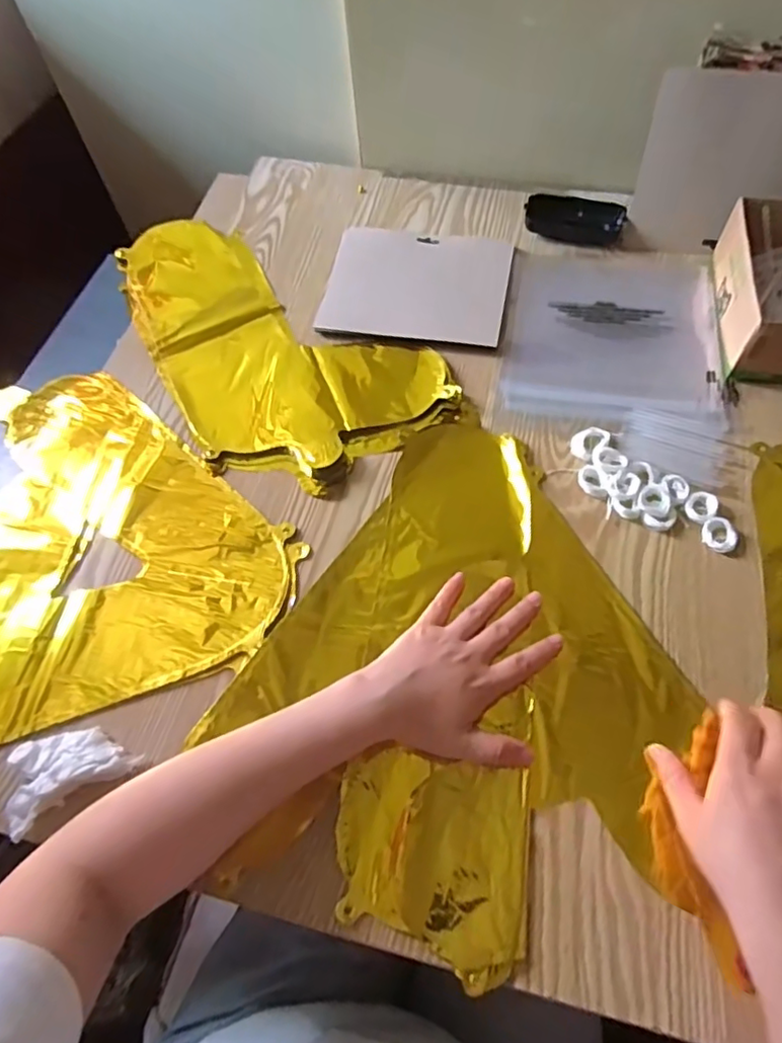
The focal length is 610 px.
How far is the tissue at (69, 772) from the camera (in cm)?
42.3
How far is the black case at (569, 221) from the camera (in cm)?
69.4
